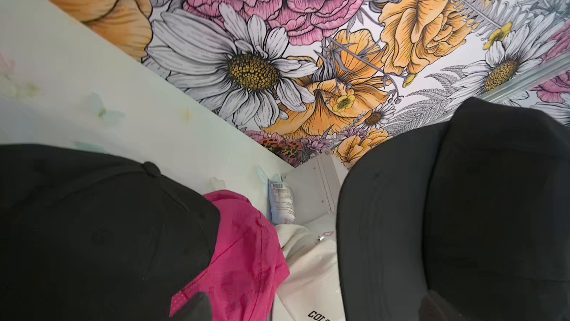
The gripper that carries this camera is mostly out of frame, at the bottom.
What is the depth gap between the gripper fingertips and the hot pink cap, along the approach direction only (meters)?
That'd be 0.175m.
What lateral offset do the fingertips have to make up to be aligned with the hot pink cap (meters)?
Maybe 0.097m left.
